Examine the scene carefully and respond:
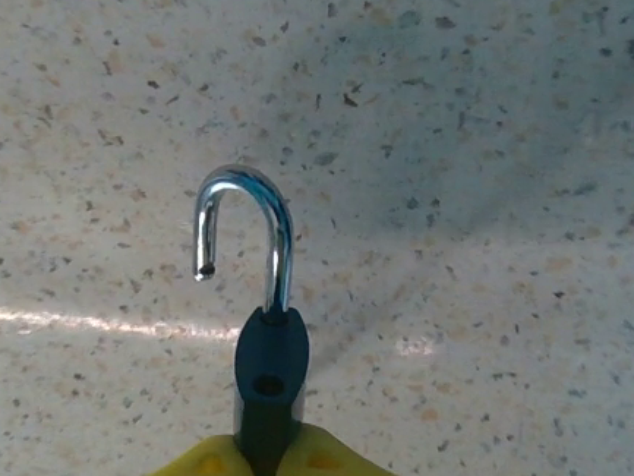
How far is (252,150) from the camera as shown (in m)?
0.12

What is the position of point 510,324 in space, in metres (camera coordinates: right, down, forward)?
(0.044, 0.020, 0.135)

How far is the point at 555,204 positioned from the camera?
0.410 feet

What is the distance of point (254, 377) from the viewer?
83 mm

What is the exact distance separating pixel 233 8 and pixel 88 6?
1.15 inches

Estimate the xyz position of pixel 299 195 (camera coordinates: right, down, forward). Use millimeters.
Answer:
(-4, -9, 125)

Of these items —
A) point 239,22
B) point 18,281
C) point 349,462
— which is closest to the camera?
point 349,462

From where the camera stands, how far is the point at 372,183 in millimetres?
124

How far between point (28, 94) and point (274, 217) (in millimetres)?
68

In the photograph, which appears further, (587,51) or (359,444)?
(359,444)

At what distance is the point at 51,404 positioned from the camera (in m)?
0.15

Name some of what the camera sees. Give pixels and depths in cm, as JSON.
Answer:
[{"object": "padlock", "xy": [268, 363], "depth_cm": 8.6}]

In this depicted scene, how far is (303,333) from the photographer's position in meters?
0.09

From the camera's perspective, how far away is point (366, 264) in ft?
0.43

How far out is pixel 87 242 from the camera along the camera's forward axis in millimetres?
129

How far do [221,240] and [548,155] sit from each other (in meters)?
0.07

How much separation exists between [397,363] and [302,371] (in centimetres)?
6.0

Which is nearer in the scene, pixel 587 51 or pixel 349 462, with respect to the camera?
pixel 349 462
